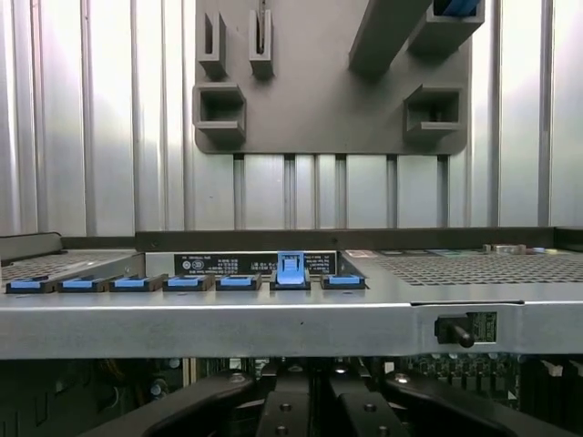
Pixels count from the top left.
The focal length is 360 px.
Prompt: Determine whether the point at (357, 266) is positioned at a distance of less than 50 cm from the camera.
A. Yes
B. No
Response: A.

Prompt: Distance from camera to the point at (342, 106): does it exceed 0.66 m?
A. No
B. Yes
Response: A.

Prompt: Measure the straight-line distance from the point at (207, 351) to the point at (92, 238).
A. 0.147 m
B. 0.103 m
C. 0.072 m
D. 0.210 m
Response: D.

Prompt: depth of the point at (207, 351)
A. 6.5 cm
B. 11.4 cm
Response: B.

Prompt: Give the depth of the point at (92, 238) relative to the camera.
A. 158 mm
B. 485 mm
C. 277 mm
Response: C.

